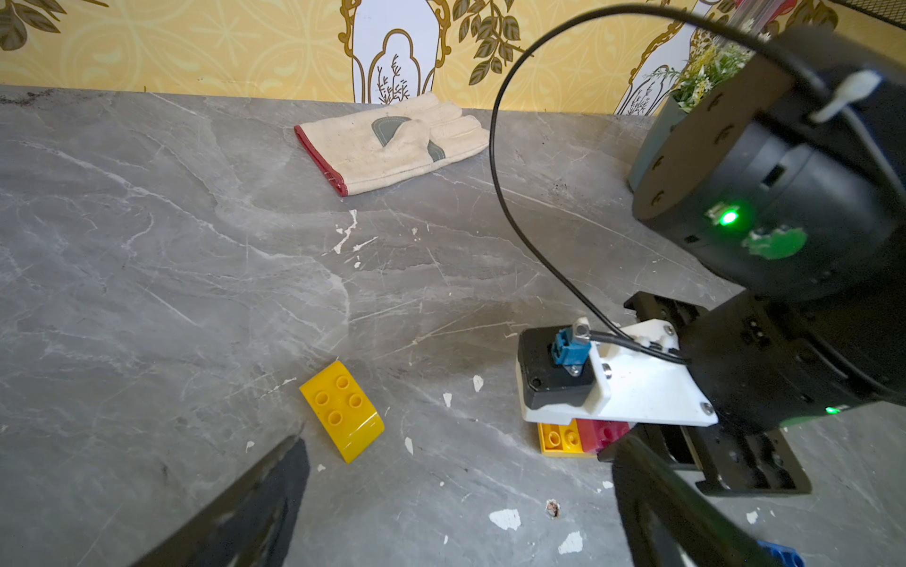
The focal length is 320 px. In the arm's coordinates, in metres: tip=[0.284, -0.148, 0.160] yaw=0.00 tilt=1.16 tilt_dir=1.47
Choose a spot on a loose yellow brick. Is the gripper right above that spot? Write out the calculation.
Loose yellow brick: at (341, 411)
Where the gripper would land: (407, 505)
Error right in the picture ~ -0.052 m
Error up in the picture ~ 0.048 m
Picture right, in the arm's axes = (cos(yaw), sin(yaw)) = (cos(0.00), sin(0.00)) = (1.000, 0.000)
Picture up, in the arm's axes = (-sin(yaw), cos(yaw)) = (0.000, 1.000)
Move = error right * picture right + error up * picture up = -0.052 * (1.000, 0.000) + 0.048 * (0.000, 1.000) = (-0.052, 0.048) m
Goal = tip + move = (0.284, -0.148) + (-0.052, 0.048) = (0.232, -0.100) m
Distance to move = sqrt((-0.052)**2 + 0.048**2) = 0.071 m
Lined up (within 0.02 m)? 0.071 >= 0.02, so no
